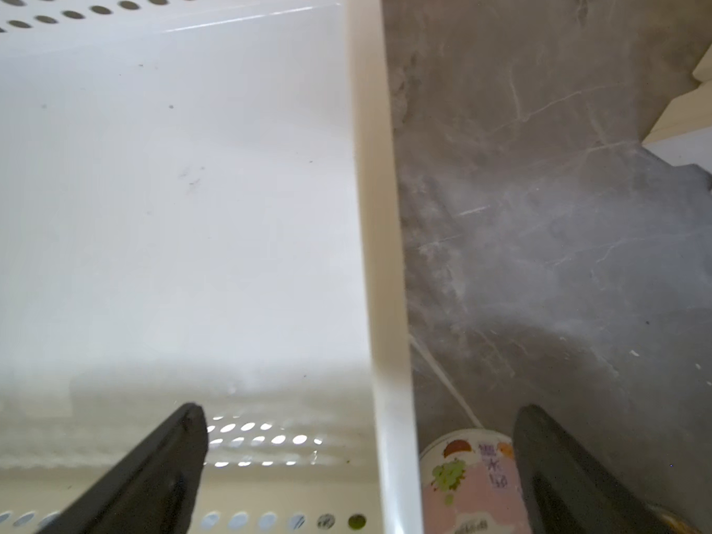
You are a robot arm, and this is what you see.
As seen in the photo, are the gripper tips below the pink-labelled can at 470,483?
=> no
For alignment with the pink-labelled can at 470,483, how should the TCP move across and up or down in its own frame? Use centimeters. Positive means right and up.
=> (4.9, -6.6)
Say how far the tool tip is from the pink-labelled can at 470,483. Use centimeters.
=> 8.5
